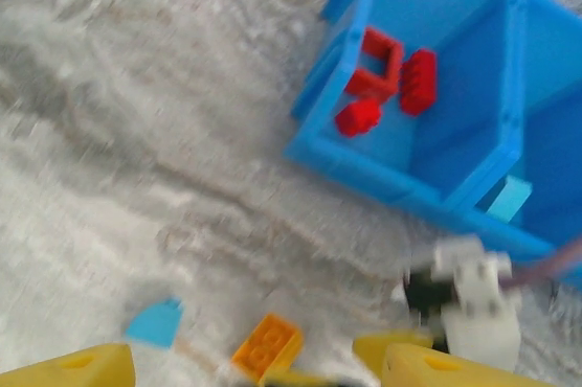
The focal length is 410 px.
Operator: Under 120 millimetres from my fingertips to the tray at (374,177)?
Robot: no
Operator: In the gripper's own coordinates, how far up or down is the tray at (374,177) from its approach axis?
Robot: 49 millimetres down
